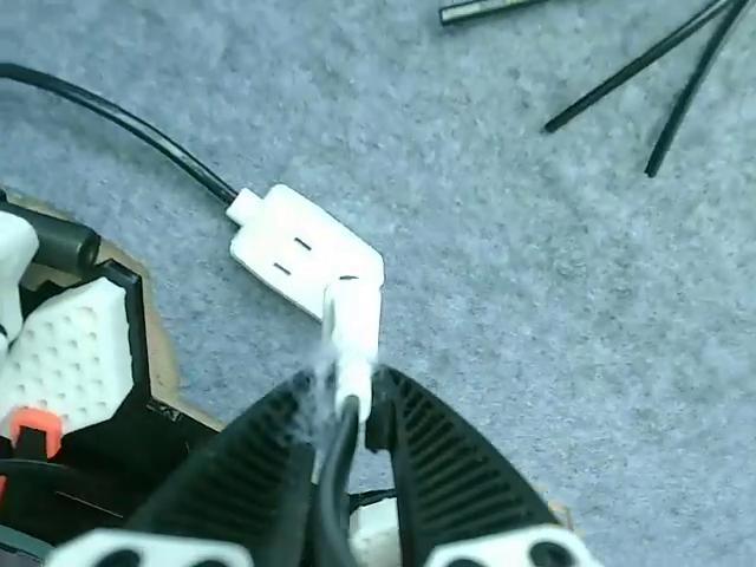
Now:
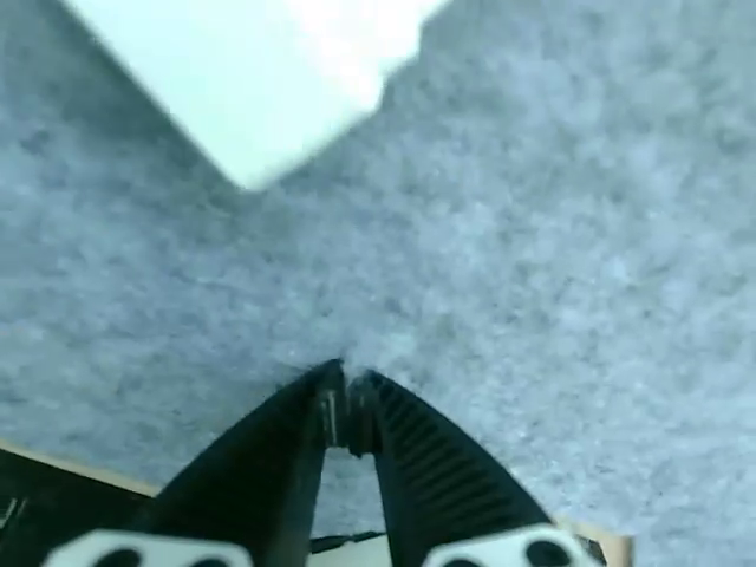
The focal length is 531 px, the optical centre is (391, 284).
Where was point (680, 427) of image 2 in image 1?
[579, 421]
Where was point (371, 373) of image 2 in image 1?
[403, 374]
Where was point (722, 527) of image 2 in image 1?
[625, 505]
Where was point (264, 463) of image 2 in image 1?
on the gripper
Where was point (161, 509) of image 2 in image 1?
on the gripper
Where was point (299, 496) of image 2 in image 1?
on the gripper
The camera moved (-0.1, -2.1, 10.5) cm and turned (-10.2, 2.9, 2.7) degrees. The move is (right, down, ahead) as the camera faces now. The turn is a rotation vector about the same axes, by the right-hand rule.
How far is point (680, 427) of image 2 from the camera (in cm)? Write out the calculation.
In image 1: (579, 421)
Lens distortion: small
Without the rotation = (579, 421) rotated by (10.2, -2.9, -2.7) degrees = (548, 314)
Parallax in x = 548 - 680 = -132 px
Pixels from centre = 548 - 391 = 157 px
Depth = (focal length * move right - pixels from centre * move ahead) / parallax = (531 * (-0.1) - 157 * 10.5) / (-132) = (-53.1 - 1648.5) / (-132) = -1701.6 / (-132) = 12.9 cm
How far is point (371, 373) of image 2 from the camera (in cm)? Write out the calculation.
In image 1: (403, 374)
Lens distortion: small
Without the rotation = (403, 374) rotated by (10.2, -2.9, -2.7) degrees = (378, 279)
Parallax in y = 279 - 373 = -94 px
Pixels from centre = 279 - 284 = -5 px
Depth = (focal length * move down - pixels from centre * move ahead) / parallax = (531 * (-2.1) - (-5) * 10.5) / (-94) = (-1115.1 - (-52.5)) / (-94) = -1062.6 / (-94) = 11.3 cm
